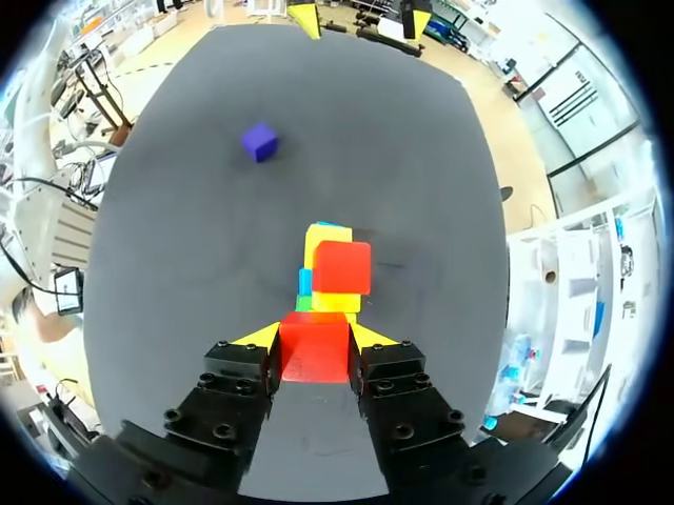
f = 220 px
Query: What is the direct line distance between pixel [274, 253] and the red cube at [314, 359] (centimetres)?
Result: 15.9
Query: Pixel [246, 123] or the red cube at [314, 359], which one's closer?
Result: red cube at [314, 359]
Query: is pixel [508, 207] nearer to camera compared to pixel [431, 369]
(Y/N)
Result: N
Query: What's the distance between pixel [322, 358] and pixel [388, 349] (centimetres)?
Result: 3.0
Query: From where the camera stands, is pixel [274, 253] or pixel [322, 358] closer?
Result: pixel [322, 358]
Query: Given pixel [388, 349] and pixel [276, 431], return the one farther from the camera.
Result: pixel [276, 431]
